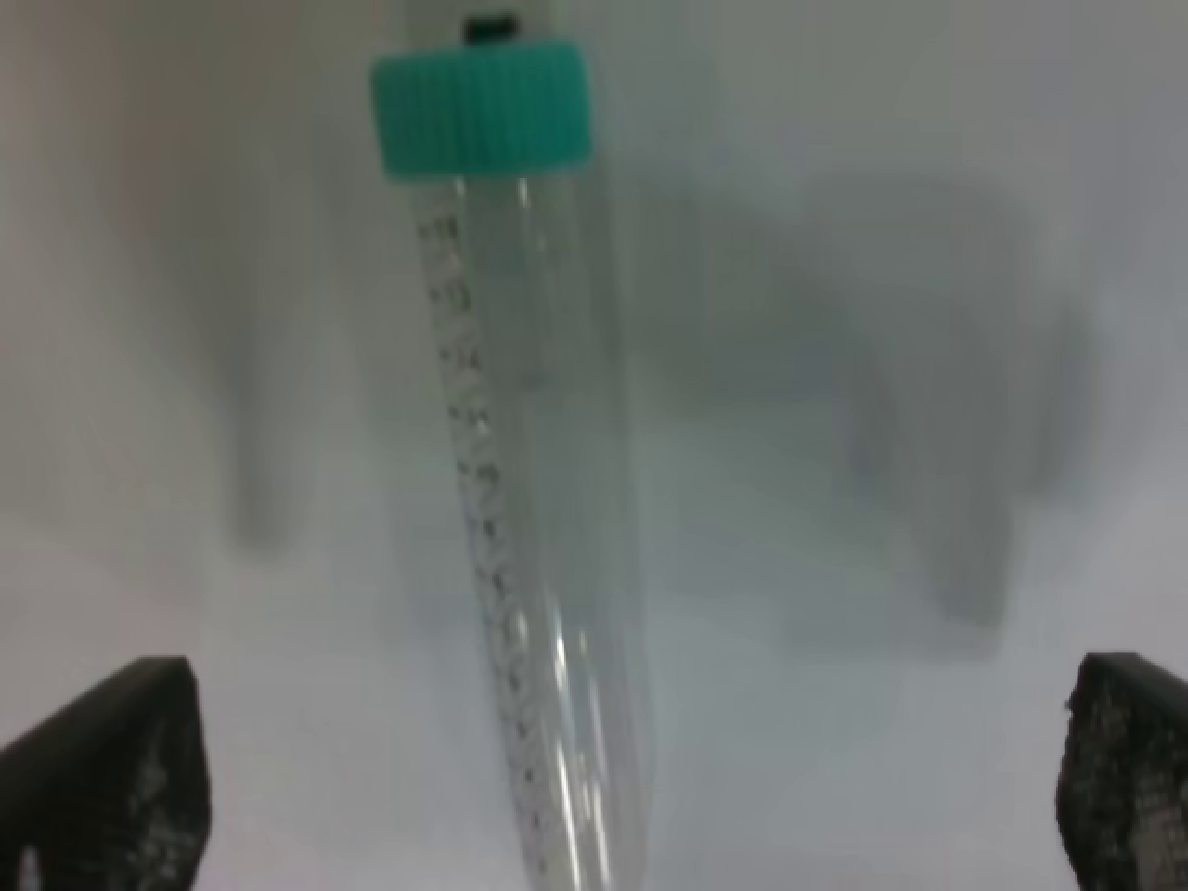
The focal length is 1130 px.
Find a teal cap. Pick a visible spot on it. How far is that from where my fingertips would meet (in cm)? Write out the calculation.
Where the fingertips would meet: pixel (621, 728), depth ≈ 12.0 cm
Teal cap: pixel (485, 110), depth ≈ 11.6 cm
Forward = object depth − fingertip depth = 11.6 − 12.0 = -0.4 cm
Right of the fingertips ≈ -1.4 cm
Down from the fingertips ≈ -6.4 cm
Straight-line distance = √(forward² + right² + down²) = √((-0.4)² + (-1.4)² + (-6.4)²) = 6.6 cm
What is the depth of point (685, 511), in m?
0.142
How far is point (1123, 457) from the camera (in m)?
0.139
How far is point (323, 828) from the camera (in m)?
0.157
